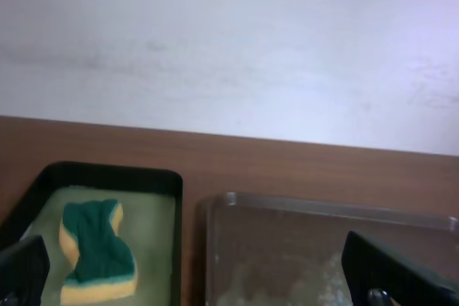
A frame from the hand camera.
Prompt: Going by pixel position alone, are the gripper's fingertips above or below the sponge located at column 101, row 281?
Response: The gripper's fingertips appear above the sponge located at column 101, row 281 in the picture.

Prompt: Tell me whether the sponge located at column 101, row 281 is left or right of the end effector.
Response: Left for the sponge located at column 101, row 281.

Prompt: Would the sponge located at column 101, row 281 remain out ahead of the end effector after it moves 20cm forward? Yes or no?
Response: no

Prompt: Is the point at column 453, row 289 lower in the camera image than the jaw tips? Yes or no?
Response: Yes.

